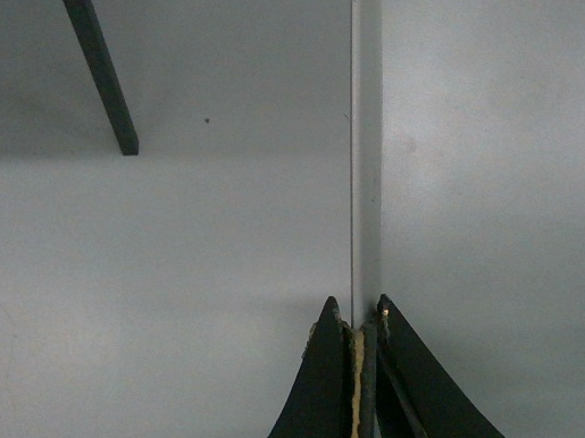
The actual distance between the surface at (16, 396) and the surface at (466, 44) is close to 1008 mm.
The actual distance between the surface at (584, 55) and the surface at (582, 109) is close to 15 mm.
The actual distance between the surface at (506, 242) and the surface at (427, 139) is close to 31 mm.
